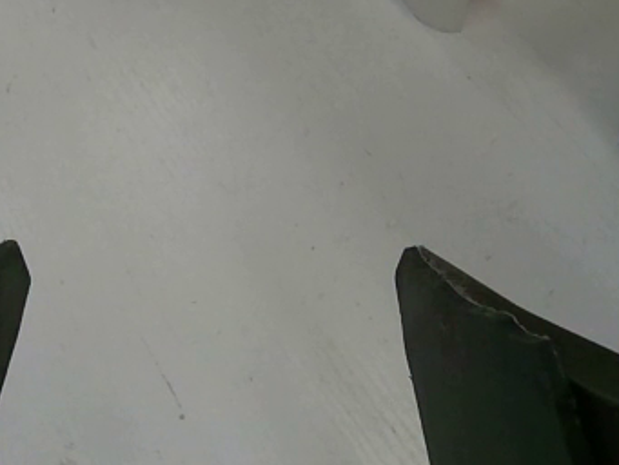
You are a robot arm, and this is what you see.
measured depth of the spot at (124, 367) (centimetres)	32.8
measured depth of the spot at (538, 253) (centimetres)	34.0
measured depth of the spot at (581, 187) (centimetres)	35.0
